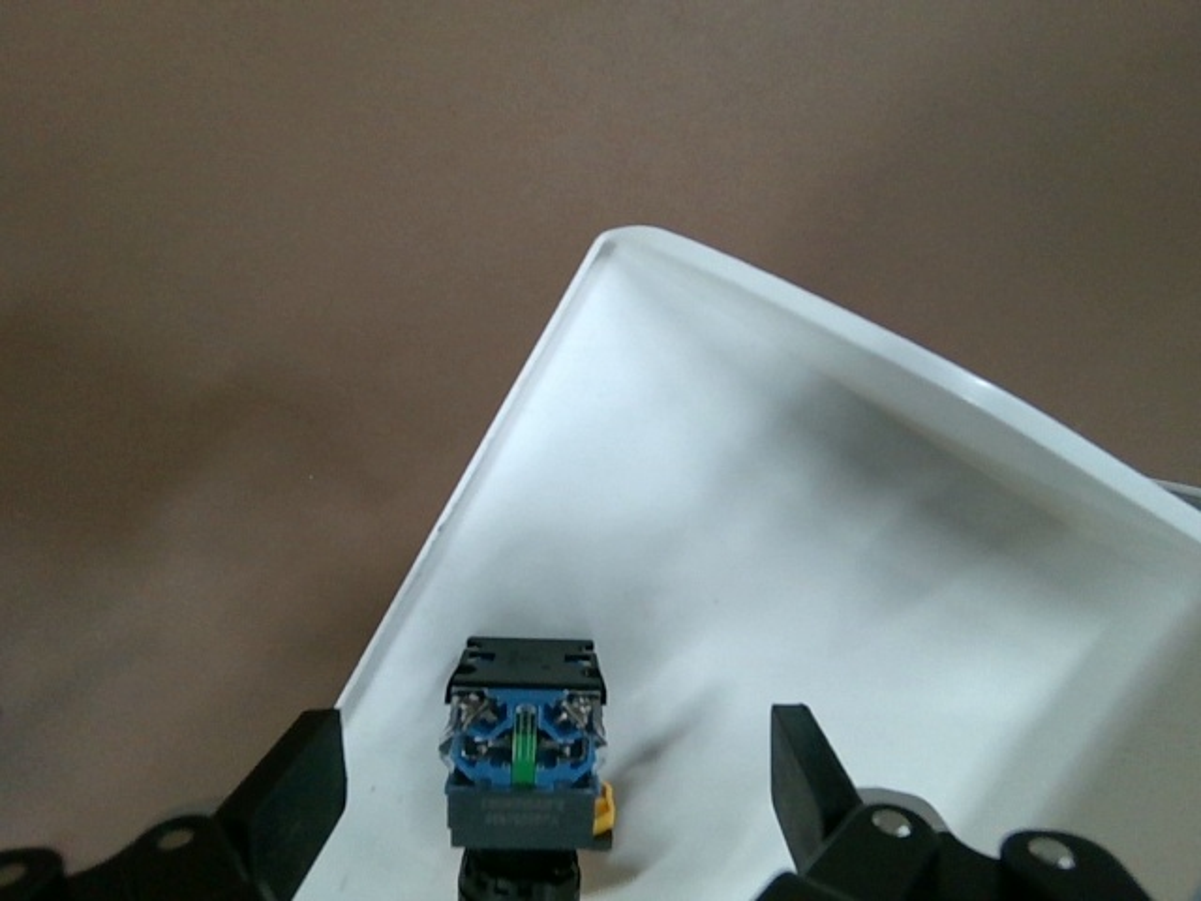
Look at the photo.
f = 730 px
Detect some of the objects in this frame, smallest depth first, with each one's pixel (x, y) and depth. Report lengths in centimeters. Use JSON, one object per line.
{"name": "blue black electrical switch", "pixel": [522, 746], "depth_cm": 16.4}
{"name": "white plastic tray", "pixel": [749, 492], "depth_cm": 19.4}

